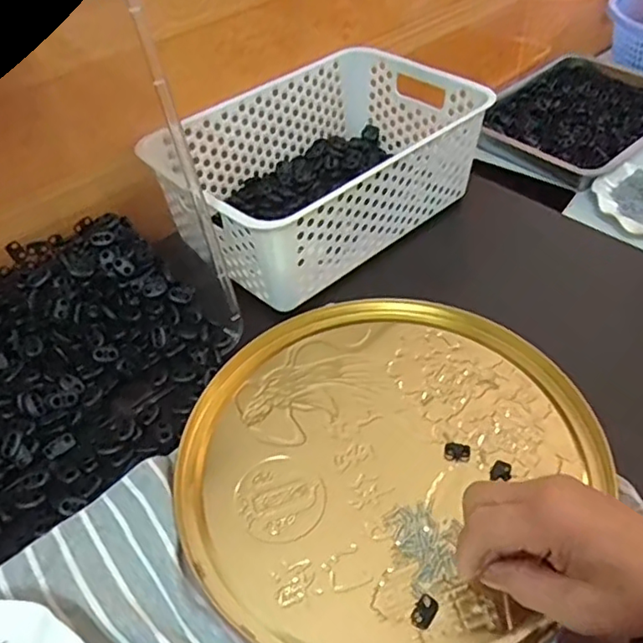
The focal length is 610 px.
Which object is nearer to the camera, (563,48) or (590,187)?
(590,187)

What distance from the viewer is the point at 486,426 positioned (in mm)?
452

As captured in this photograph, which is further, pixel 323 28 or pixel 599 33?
pixel 599 33

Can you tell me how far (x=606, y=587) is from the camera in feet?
0.957

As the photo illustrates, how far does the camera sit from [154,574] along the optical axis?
0.394 m

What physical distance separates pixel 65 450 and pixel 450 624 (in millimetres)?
295

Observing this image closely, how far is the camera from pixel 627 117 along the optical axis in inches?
37.23

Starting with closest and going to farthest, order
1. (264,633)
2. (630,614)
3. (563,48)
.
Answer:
(630,614) < (264,633) < (563,48)

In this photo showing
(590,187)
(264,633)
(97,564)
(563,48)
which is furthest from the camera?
(563,48)

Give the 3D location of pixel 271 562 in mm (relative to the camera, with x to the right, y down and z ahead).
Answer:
(-32, 155, 392)

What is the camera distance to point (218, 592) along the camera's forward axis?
0.379m

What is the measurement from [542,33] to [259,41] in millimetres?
676

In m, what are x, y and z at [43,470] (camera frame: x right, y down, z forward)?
(-0.202, 0.109, 0.443)

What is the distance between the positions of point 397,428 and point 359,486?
55 millimetres

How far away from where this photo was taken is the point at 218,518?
0.414m

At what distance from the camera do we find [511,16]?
1.042 m

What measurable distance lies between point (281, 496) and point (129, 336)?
0.196m

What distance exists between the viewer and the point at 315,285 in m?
0.558

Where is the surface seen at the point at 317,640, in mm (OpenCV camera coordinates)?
(-2, 187, 358)

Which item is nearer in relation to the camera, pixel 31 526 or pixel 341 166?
pixel 31 526

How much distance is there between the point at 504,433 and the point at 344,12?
0.489m

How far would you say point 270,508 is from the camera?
0.418 metres

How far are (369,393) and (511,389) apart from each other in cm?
11.1
